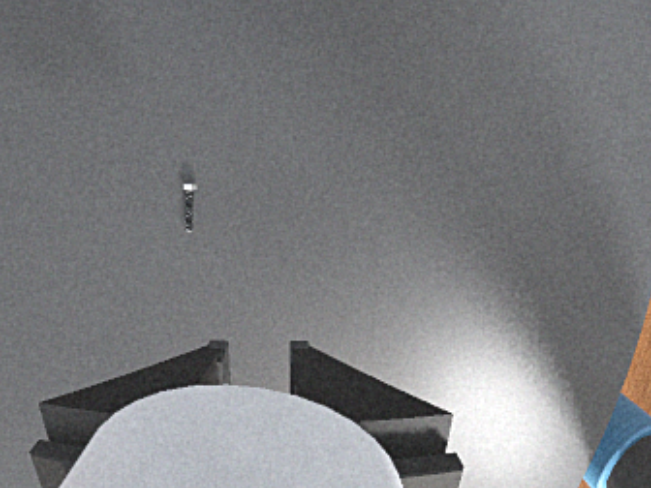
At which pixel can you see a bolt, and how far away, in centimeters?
(188, 204), 24.3 centimeters

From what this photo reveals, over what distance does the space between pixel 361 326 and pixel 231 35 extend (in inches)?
7.72

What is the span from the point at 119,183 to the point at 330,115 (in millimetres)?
136

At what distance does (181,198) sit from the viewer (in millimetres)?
248

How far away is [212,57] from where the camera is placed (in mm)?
233

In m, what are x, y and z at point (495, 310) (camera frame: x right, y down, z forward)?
(0.115, 0.045, 0.276)

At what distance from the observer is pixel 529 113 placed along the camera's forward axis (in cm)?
25.3

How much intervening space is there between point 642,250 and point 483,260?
148 millimetres

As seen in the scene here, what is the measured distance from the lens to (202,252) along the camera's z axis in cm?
25.5

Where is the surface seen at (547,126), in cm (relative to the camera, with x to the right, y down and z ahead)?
(14.9, -7.5, 25.5)

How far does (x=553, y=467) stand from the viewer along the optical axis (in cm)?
31.1

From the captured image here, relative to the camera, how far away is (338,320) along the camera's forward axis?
0.269 m

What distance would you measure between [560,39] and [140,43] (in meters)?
0.278

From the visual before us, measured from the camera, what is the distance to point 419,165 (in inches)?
10.00

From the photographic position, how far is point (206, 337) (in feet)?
0.871
